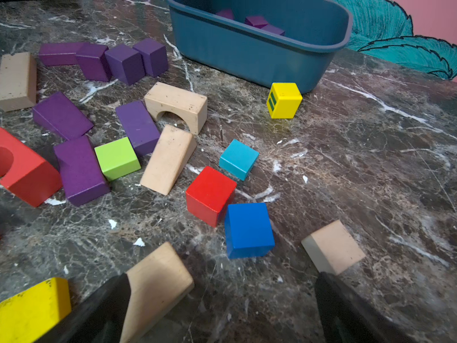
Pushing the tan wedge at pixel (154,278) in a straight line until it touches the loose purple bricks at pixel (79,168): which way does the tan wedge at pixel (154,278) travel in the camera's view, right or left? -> Left.
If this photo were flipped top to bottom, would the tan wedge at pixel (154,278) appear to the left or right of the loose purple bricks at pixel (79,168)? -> Right.
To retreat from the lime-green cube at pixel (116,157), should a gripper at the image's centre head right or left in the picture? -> Right.
